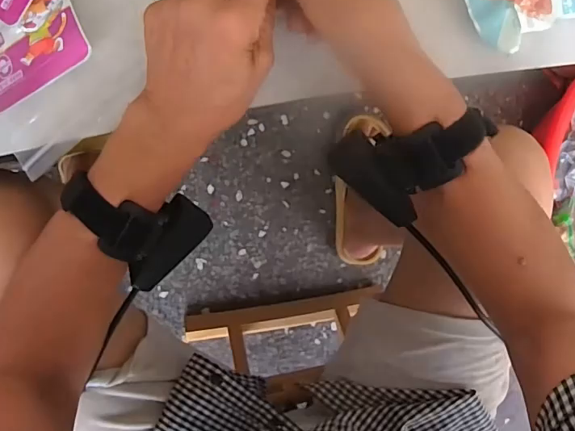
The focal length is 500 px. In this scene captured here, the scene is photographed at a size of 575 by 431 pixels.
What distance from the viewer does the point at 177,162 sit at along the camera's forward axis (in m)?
0.285

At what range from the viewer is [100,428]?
35.7cm

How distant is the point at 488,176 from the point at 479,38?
144mm

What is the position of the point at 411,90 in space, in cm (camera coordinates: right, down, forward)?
(7.0, -7.0, 26.8)

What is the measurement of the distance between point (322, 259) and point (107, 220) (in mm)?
589

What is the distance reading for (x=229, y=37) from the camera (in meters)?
0.247

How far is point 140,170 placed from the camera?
0.920 feet

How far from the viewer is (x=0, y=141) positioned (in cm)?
29.5

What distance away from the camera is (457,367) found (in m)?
0.397

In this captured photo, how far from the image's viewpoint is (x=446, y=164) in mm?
277

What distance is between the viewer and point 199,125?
0.277m

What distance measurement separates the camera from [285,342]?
0.838m

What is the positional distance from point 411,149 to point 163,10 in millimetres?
167

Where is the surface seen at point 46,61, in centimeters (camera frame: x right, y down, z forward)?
(-16.3, -9.6, 29.0)

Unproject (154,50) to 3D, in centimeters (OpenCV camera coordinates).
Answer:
(-8.0, -9.5, 27.1)
